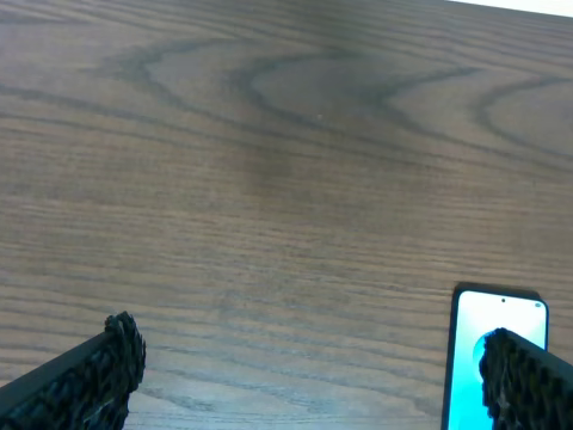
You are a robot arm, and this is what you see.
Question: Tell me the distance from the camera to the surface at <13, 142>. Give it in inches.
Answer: The camera is 11.9 in from the surface at <13, 142>.

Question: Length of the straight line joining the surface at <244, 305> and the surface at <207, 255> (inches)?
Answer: That's roughly 1.8 in.

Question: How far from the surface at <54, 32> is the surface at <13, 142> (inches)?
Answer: roughly 3.7 in

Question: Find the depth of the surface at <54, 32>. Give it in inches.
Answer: It's about 12.5 in away.

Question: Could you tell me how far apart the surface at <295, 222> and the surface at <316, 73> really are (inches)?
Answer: Just about 5.0 in.

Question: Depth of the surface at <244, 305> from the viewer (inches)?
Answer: 11.3 in, roughly.

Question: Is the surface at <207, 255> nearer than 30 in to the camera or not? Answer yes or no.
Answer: Yes.

